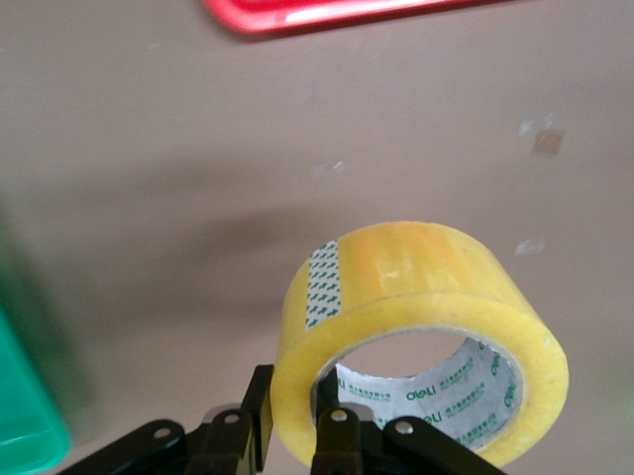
Need the farther of the spot at (x=157, y=119) and the spot at (x=573, y=413) from the camera. Tell me briefly. -> The spot at (x=573, y=413) is deeper.
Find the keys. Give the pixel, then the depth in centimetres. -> I don't see the keys anywhere in the frame.
Say the depth of the roll at (x=425, y=268). Tell me briefly. -> It's 12.3cm away.
